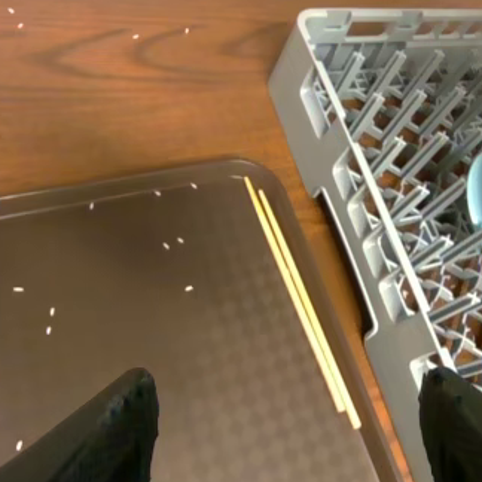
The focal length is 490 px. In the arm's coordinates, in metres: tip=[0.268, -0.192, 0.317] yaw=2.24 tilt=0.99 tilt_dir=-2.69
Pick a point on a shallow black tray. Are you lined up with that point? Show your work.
Shallow black tray: at (255, 430)
Going straight down, the gripper lands at: (154, 457)
Offset right in the picture ≈ 0.077 m
Offset up in the picture ≈ 0.022 m
Picture right, in the arm's axes = (cos(yaw), sin(yaw)) = (cos(2.24), sin(2.24)) = (-0.620, 0.784)
Picture up, in the arm's axes = (-sin(yaw), cos(yaw)) = (-0.784, -0.620)
Move = offset right · picture right + offset up · picture up = 0.077 · (-0.620, 0.784) + 0.022 · (-0.784, -0.620) = (-0.065, 0.047) m
Goal = tip + move = (0.268, -0.192) + (-0.065, 0.047) = (0.203, -0.145) m
Distance to move = √((-0.065)² + 0.047²) = 0.080 m
Lined up (within 0.02 m)? 0.080 ≥ 0.02, so no
